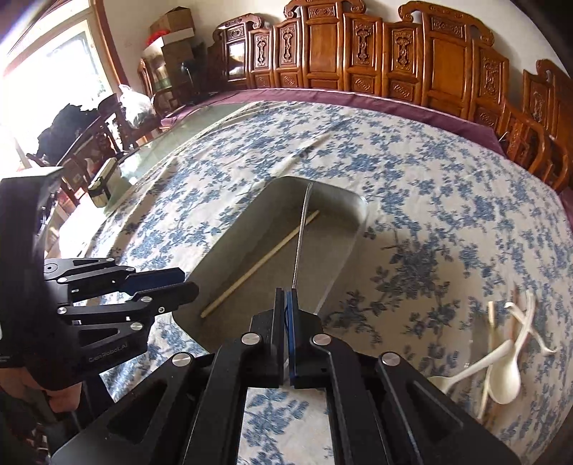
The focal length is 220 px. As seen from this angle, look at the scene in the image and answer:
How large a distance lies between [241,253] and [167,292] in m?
0.123

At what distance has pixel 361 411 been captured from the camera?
4.3cm

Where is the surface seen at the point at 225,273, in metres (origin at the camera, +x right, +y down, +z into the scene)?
(-0.067, 0.036, 0.242)

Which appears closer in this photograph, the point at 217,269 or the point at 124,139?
the point at 217,269

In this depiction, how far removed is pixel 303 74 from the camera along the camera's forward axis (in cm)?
107.2

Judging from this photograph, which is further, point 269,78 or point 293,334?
point 269,78

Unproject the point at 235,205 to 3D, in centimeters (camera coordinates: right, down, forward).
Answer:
(-7.6, -5.6, 33.0)

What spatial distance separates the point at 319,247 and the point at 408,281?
11.1 centimetres

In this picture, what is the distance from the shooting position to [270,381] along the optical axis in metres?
0.065

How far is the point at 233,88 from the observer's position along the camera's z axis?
1.391m

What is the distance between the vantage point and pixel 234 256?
9.65 inches

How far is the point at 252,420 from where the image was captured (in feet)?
0.501

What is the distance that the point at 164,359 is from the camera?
19.8 cm

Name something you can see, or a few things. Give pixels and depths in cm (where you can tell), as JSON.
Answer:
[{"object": "grey metal tray", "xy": [229, 246], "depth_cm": 23.4}, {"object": "small jar", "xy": [102, 182], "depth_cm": 42.1}, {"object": "thin metal utensil", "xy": [301, 233]}, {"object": "wooden chopstick", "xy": [261, 260], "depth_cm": 25.6}]

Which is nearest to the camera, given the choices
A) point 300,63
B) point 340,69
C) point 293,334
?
point 293,334

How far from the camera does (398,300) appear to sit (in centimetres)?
20.3

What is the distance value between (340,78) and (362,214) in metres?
1.189

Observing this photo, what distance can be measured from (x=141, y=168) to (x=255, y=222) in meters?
0.508
